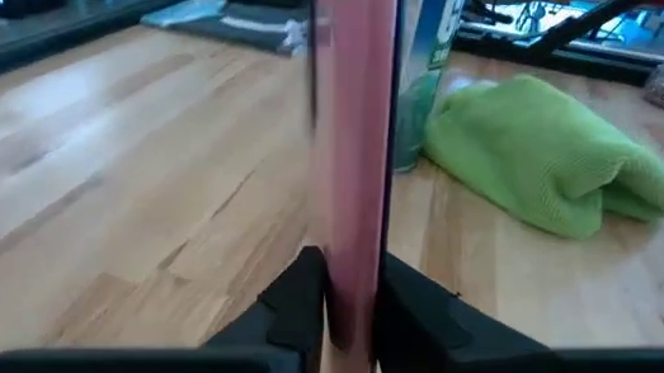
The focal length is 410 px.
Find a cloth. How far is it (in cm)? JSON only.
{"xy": [517, 138], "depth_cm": 27.3}
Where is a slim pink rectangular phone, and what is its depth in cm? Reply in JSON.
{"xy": [359, 23], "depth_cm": 7.0}
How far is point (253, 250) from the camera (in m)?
0.236
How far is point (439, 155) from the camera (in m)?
0.318
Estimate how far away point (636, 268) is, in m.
0.248
